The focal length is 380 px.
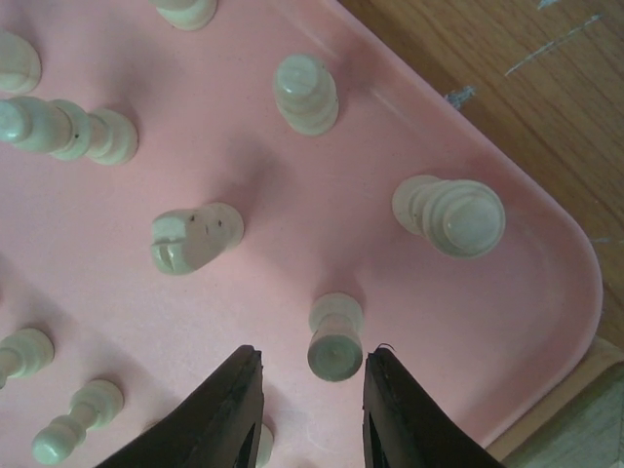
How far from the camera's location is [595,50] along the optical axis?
0.357 feet

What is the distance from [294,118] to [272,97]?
22 millimetres

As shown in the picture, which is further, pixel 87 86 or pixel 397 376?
pixel 87 86

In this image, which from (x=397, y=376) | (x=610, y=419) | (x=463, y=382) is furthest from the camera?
(x=463, y=382)

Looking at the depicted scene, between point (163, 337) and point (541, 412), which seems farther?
point (163, 337)

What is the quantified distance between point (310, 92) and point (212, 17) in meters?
0.060

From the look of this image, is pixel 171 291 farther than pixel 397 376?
Yes

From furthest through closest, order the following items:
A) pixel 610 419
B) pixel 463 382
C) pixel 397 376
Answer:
pixel 463 382, pixel 610 419, pixel 397 376

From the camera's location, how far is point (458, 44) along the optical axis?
0.111m

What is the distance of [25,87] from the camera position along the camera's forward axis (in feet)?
0.386

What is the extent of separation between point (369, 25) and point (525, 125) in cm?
5.5

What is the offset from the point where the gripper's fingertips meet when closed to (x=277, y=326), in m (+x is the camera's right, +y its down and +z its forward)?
(-0.013, -0.003, 0.031)

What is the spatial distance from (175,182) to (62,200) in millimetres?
39

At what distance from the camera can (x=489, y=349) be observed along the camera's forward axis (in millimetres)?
122

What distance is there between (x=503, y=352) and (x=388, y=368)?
0.202 ft

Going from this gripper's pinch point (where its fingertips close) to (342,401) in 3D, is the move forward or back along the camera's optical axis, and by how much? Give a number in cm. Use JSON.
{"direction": "forward", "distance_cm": 3.3}

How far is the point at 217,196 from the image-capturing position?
0.121 meters

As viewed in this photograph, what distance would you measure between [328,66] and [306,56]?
4.1cm

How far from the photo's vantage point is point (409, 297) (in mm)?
122

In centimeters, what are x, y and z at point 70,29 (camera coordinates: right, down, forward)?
(-7.4, -6.3, 11.6)

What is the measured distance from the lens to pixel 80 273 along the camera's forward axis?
0.129 metres

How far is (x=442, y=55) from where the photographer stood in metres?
0.112

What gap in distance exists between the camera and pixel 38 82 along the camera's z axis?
0.119m

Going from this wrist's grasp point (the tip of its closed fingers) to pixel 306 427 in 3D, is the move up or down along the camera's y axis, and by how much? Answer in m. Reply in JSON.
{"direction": "down", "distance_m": 0.033}

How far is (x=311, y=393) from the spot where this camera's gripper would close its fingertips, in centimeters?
4.0

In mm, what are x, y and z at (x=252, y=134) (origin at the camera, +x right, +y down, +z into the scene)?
(-19, -31, 117)

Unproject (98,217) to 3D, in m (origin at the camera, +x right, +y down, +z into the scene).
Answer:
(-0.070, -0.005, 0.125)
